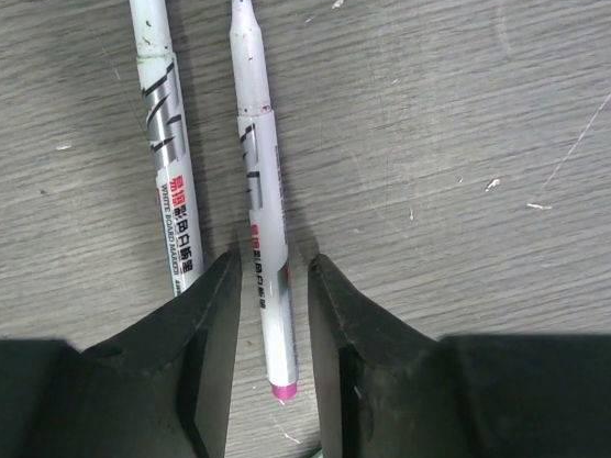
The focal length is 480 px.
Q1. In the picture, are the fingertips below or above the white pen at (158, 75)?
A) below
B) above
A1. A)

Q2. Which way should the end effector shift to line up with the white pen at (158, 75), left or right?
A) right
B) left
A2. B)

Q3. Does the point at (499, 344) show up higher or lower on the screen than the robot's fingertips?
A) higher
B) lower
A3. B)

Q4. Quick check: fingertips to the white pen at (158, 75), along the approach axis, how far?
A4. 0.7 in

